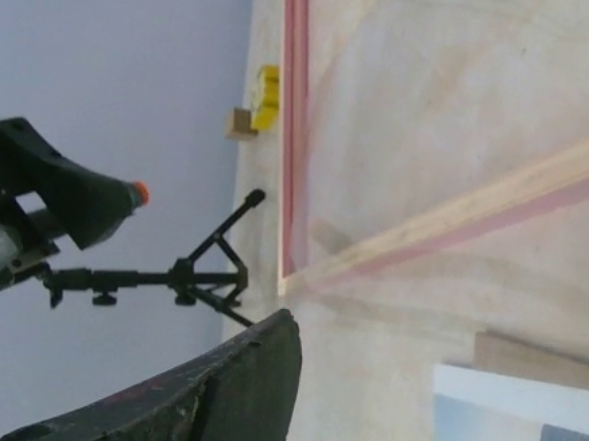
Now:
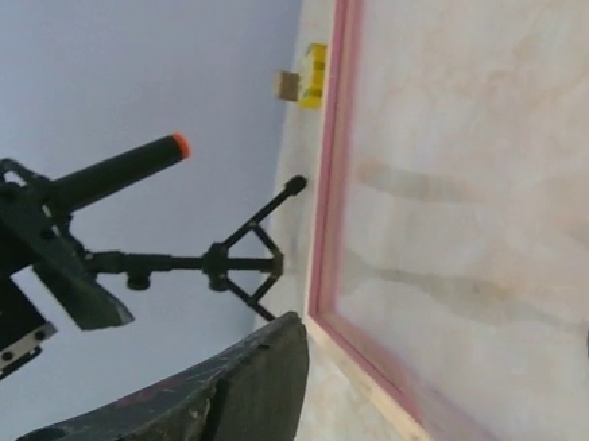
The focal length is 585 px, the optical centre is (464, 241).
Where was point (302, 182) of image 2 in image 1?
[261, 195]
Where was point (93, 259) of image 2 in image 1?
[60, 275]
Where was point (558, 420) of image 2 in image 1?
[508, 119]
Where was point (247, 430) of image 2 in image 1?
on the gripper
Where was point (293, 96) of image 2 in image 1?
[246, 126]
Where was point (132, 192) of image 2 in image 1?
[89, 257]
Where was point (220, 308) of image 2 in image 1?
hidden
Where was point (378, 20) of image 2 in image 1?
[321, 11]
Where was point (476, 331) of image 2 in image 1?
[435, 135]
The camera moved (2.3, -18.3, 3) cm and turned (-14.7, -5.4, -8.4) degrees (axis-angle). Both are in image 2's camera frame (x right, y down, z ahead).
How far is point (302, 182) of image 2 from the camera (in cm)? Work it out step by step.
Same point in image 1: (261, 195)
Lens distortion: small
Corrected for the turn = (261, 195) rotated by (14.7, 5.4, 8.4) degrees = (331, 14)
Disparity in y = 14 - 182 = -168 px
Pixels from centre = 14 - 241 = -227 px
Depth = (focal length * move down - pixels from centre * move ahead) / disparity = (585 * (-18.3) - (-227) * 3) / (-168) = (-10705.5 - (-681)) / (-168) = -10024.5 / (-168) = 59.7 cm
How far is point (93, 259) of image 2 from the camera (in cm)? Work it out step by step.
Same point in image 1: (60, 275)
Lens distortion: small
Corrected for the turn = (60, 275) rotated by (14.7, 5.4, 8.4) degrees = (136, 72)
Disparity in y = 72 - 259 = -187 px
Pixels from centre = 72 - 241 = -169 px
Depth = (focal length * move down - pixels from centre * move ahead) / disparity = (585 * (-18.3) - (-169) * 3) / (-187) = (-10705.5 - (-507)) / (-187) = -10198.5 / (-187) = 54.5 cm
